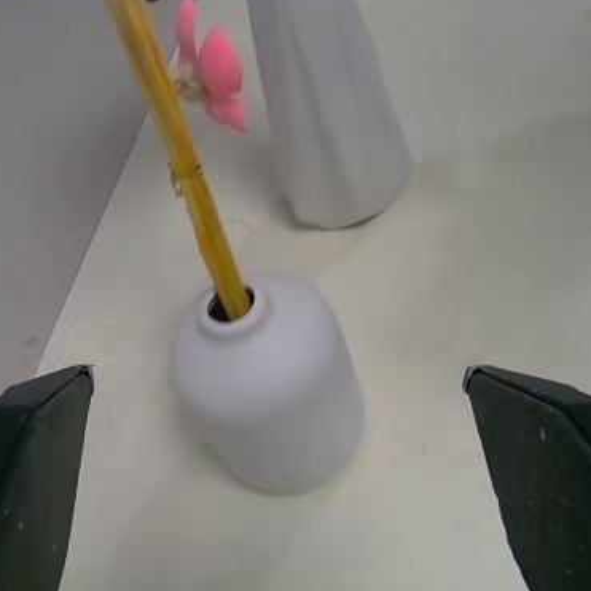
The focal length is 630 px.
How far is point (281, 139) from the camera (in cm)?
32.9
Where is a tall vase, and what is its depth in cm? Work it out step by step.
Pixel: (343, 161)
Edges: (266, 104), (378, 70)
Size in the image = sqrt((378 - 266)^2 + (104 - 70)^2) = 117 px
Physical size: about 6.0 cm
Depth = focal length * physical size / size in the image = 630 * 6.0 / 117 = 32.3 cm
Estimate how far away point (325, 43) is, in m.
0.294
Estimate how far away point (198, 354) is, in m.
0.225
